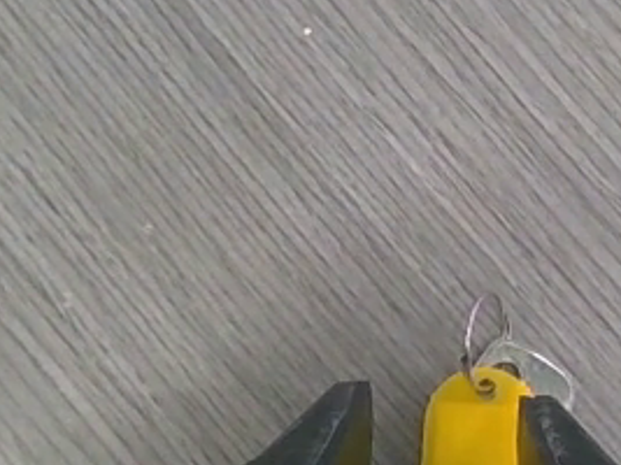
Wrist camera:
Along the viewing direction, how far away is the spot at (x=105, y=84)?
17.3 cm

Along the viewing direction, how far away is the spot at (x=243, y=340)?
16.1 cm

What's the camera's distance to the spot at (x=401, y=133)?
17.6 cm

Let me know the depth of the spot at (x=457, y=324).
16.6 cm

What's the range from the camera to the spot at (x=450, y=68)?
18.1 cm

